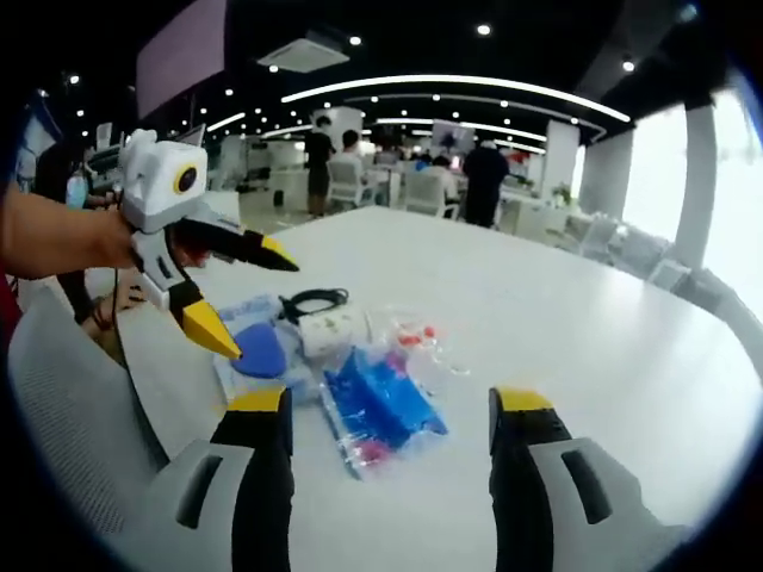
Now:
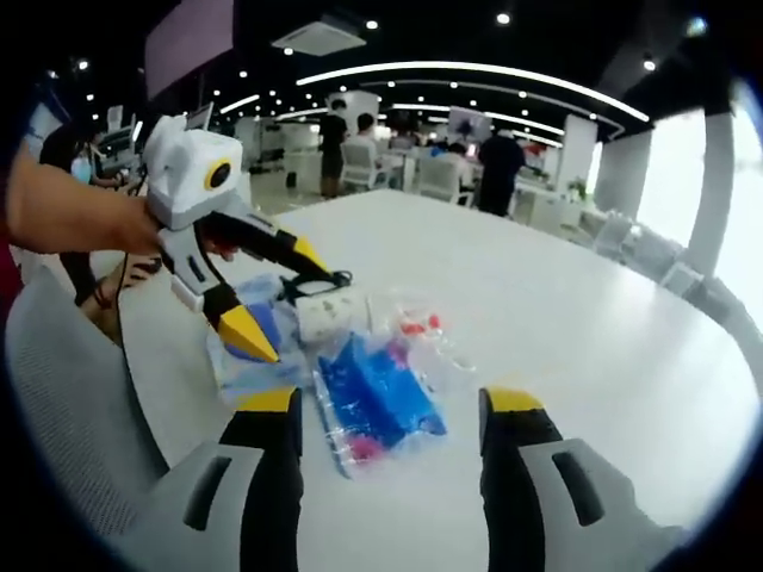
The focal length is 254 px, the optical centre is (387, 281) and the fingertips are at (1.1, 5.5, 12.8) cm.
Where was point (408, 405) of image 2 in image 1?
[409, 410]
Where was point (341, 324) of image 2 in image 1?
[343, 339]
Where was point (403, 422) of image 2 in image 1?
[407, 424]
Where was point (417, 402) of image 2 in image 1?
[418, 406]
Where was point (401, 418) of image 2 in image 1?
[405, 421]
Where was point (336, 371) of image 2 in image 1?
[341, 382]
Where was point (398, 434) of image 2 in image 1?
[403, 436]
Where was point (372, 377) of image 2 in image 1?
[375, 385]
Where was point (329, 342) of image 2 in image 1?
[332, 357]
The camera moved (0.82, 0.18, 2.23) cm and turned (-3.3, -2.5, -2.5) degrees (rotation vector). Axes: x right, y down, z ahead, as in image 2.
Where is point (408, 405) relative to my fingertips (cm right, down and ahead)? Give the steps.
Match in image 1: (409, 410)
Lens distortion: too large to triangulate
Depth by eye ≈ 22.1 cm
Right of the camera ≈ 2.0 cm
Down from the camera ≈ 11.9 cm
Offset = (right, down, depth) - fingertips = (2.0, 11.9, 22.1) - (1.1, 5.5, 12.8) = (0.9, 6.4, 9.3) cm
Is that point where the fingertips would close? no
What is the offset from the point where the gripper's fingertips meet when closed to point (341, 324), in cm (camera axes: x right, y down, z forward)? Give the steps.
Match in image 1: (343, 339)
Lens distortion: too large to triangulate
Depth by eye ≈ 26.8 cm
Right of the camera ≈ -4.9 cm
Down from the camera ≈ 4.7 cm
Offset = (right, down, depth) - fingertips = (-4.9, 4.7, 26.8) - (1.1, 5.5, 12.8) = (-6.0, -0.8, 14.0) cm
Is that point where the fingertips would close? no
